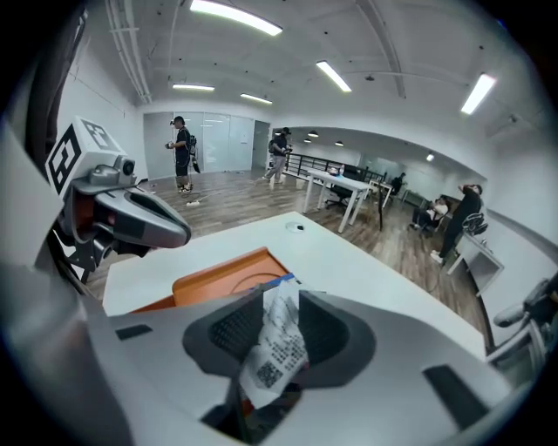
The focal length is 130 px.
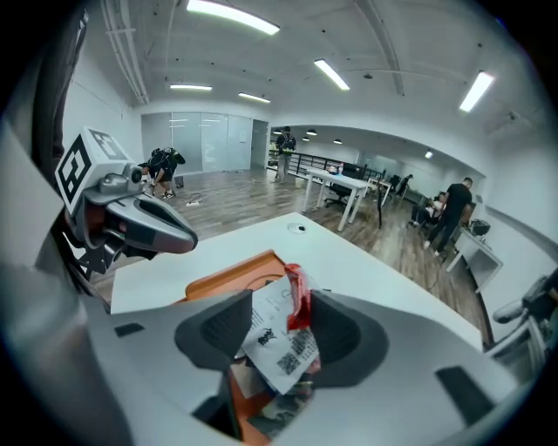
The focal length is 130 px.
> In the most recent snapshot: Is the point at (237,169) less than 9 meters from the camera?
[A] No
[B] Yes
[B]
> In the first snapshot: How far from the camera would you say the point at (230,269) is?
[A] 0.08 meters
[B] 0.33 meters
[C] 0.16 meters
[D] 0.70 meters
[C]
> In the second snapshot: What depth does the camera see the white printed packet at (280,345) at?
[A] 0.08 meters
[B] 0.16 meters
[A]
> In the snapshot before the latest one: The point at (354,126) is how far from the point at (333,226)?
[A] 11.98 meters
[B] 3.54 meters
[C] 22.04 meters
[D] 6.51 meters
[B]
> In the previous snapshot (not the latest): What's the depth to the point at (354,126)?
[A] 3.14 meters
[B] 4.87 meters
[A]
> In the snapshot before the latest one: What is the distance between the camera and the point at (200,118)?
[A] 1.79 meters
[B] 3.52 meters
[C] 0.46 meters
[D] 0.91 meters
[B]
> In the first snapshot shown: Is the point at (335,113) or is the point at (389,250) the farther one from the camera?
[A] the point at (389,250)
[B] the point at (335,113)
[B]
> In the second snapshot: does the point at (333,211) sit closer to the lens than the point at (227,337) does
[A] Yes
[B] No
[B]
